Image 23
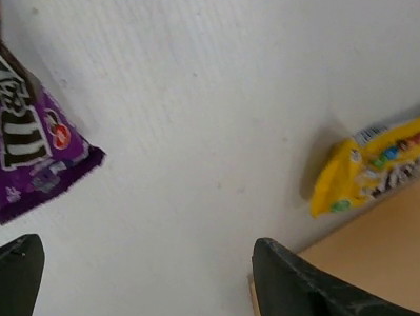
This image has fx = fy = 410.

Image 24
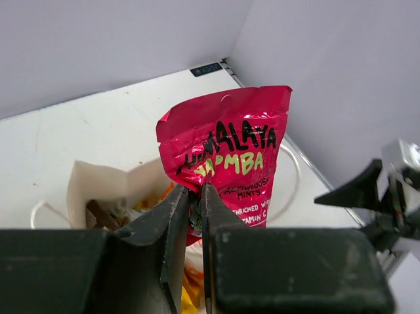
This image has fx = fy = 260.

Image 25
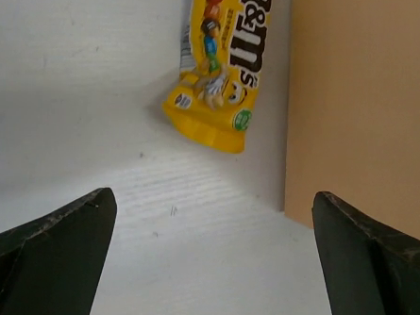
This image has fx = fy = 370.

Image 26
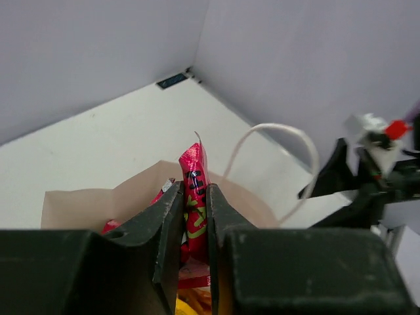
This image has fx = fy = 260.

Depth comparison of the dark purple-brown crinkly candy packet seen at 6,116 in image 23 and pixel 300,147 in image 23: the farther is pixel 300,147 in image 23.
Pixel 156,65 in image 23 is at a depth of 22 cm.
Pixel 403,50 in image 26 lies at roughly 48 cm from the camera.
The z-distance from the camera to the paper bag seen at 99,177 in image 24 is 29 cm.
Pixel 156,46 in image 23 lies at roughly 22 cm from the camera.
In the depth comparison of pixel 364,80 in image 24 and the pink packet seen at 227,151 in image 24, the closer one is the pink packet seen at 227,151 in image 24.
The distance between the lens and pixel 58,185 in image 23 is 19 cm.
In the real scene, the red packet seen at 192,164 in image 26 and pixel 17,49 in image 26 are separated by 46 cm, point to point.
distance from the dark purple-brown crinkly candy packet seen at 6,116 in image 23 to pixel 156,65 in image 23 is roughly 8 cm
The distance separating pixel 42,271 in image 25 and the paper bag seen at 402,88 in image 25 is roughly 18 cm.
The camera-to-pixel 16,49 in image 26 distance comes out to 42 cm.
